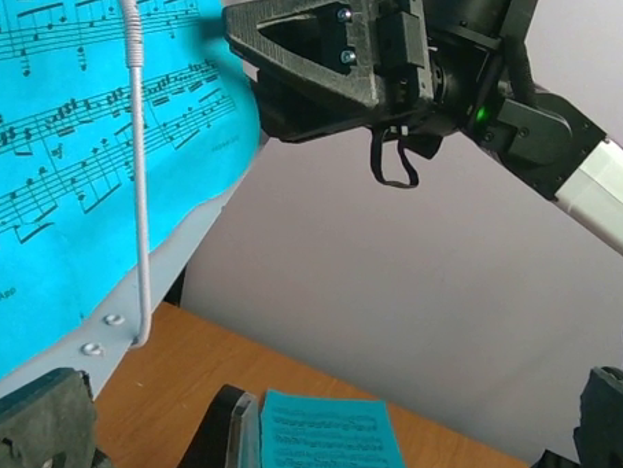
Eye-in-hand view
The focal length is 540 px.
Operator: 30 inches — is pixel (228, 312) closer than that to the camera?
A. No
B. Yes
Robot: A
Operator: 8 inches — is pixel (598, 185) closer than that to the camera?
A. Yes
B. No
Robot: B
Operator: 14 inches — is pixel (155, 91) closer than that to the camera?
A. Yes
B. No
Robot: A
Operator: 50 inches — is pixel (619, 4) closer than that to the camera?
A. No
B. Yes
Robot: B
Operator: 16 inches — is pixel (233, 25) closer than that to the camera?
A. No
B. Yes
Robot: B
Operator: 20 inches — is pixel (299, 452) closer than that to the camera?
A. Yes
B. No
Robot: B
